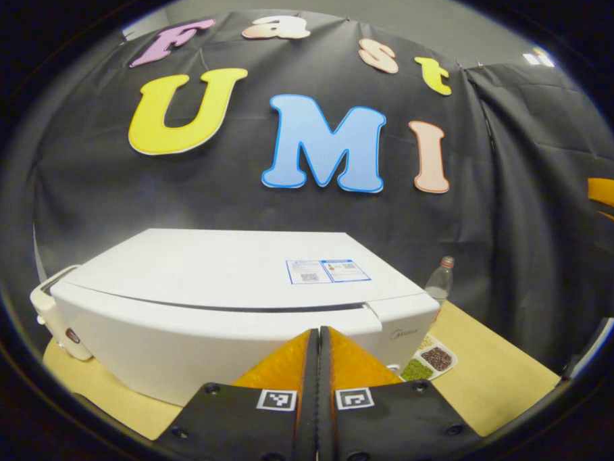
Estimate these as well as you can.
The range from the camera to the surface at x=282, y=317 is 0.160 meters.
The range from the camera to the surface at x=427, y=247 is 0.669 meters.
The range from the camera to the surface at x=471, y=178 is 0.662 meters.
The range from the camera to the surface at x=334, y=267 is 0.267 meters.
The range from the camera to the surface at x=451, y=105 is 0.642 meters.
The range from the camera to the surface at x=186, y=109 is 0.431 meters.
